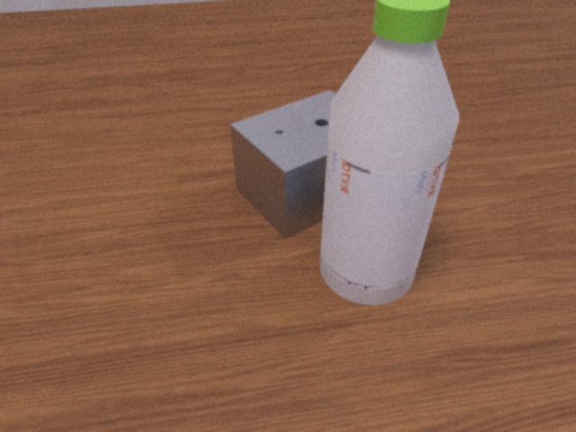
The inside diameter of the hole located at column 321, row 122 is 0.010 metres.
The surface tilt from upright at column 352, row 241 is 0 deg.
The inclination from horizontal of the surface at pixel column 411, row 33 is 90 deg.
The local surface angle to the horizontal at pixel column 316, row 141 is 0 deg.
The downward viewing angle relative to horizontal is 42 deg.
